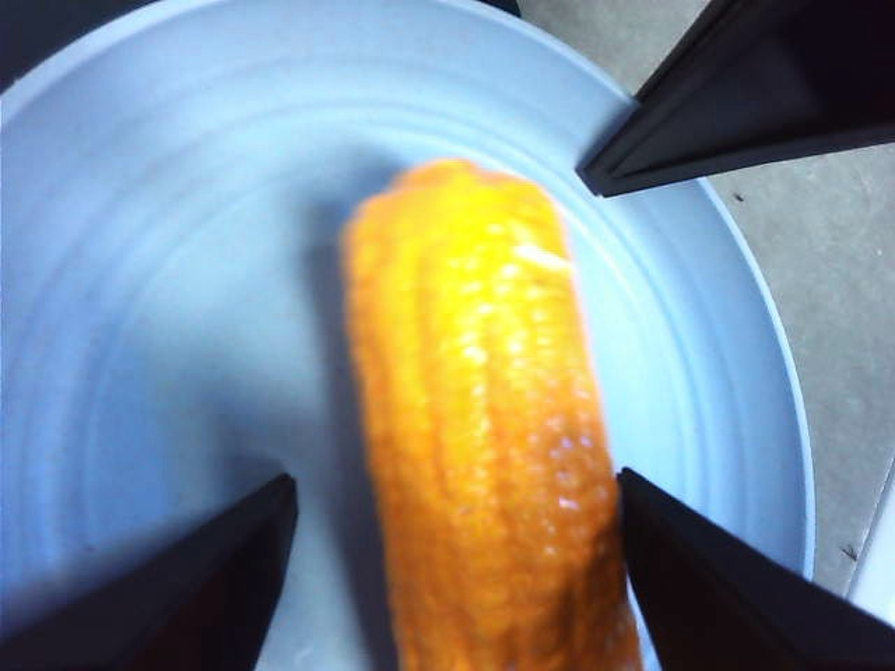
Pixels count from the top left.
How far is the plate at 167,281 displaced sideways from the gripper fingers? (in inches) Left by 2.4 inches
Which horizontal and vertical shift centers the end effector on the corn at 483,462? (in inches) Right by 0.1 inches, up by 0.6 inches
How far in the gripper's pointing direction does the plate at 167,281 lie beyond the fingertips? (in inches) 1.0 inches
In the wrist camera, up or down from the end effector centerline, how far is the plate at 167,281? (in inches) Up by 1.4 inches
